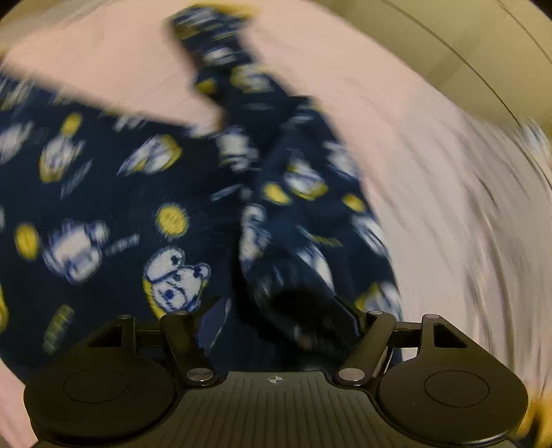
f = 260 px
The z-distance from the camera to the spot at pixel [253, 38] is 45.6 cm.
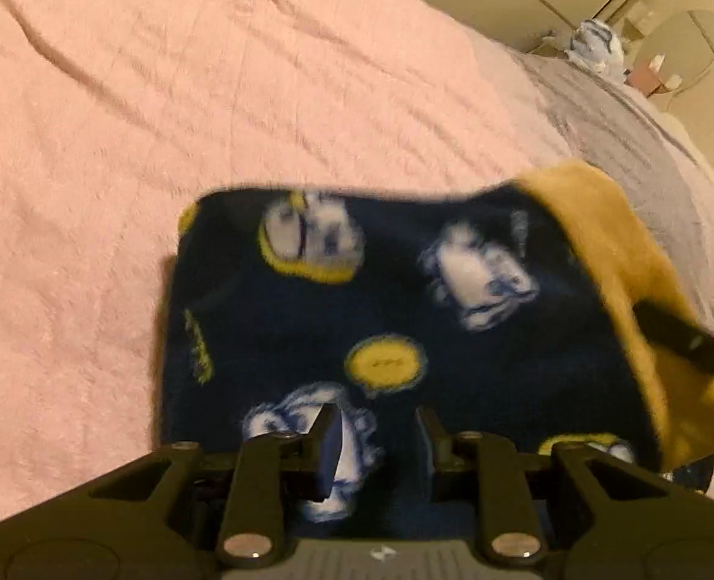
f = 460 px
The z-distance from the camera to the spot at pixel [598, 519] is 5.9 cm.
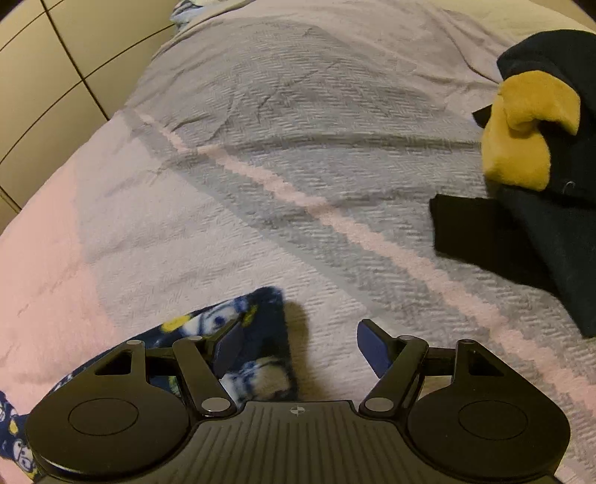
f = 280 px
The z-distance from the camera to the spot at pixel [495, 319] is 17.8 cm.
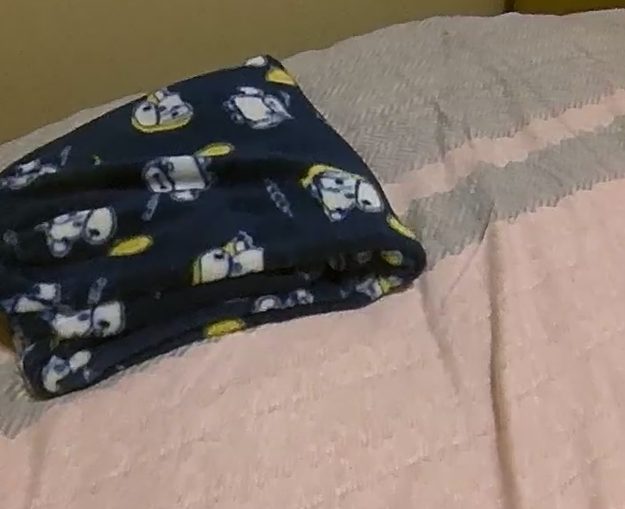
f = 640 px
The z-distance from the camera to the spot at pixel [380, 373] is 44.9 cm.
